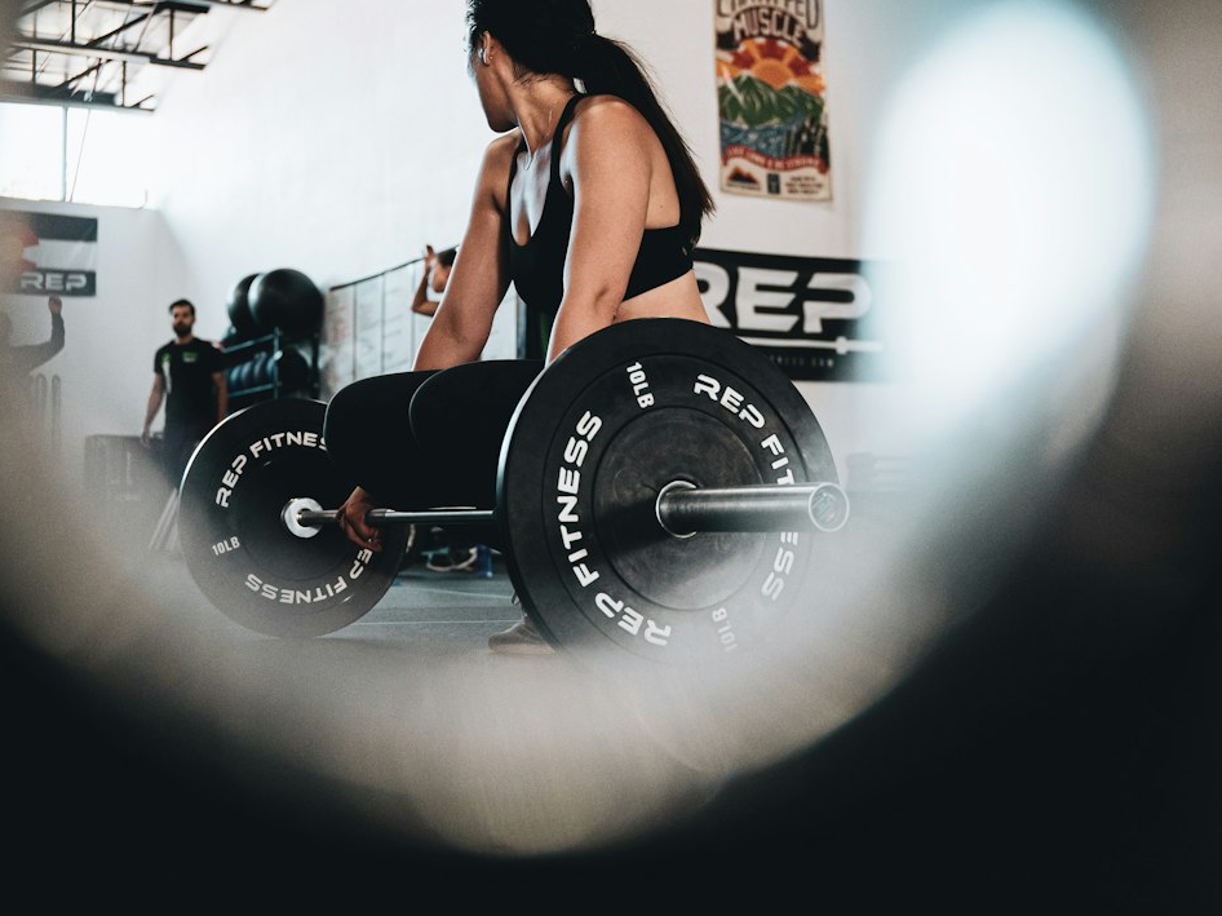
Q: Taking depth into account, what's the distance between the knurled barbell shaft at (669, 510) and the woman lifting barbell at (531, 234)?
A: 1.01 meters
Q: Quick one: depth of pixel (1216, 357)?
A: 1.86 meters
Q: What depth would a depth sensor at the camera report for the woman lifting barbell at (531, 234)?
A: 3.07 meters
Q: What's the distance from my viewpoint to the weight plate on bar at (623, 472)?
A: 2.24 meters
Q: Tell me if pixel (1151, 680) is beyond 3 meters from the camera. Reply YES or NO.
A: NO
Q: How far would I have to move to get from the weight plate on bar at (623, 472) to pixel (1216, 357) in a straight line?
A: 0.80 meters
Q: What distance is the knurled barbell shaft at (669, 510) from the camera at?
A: 2.21 meters
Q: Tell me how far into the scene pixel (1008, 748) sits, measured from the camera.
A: 1.73 meters
